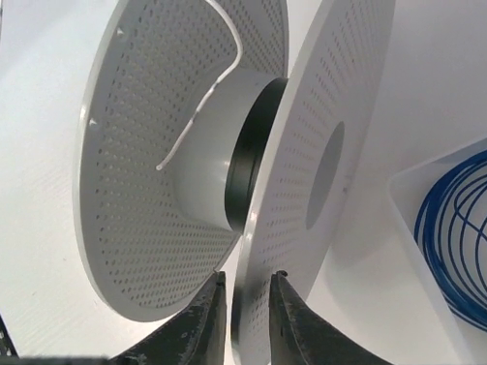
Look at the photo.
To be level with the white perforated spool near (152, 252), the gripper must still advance 26 millimeters.
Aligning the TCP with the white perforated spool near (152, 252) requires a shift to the left.
